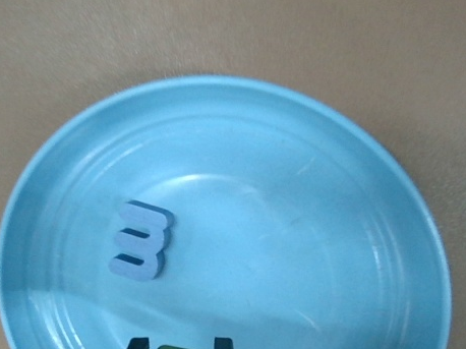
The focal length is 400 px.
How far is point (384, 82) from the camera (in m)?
0.160
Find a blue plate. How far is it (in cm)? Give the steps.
Position in the image: (304, 254)
Edges: (2, 224), (447, 271)
Apparent span = sqrt((447 - 2)^2 + (271 - 224)^2) = 447 px
Real span: about 18.7 cm
Depth = focal length * real span / apparent span = 400 * 18.7 / 447 = 16.7 cm
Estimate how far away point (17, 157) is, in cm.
19.5
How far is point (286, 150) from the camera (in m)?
0.164
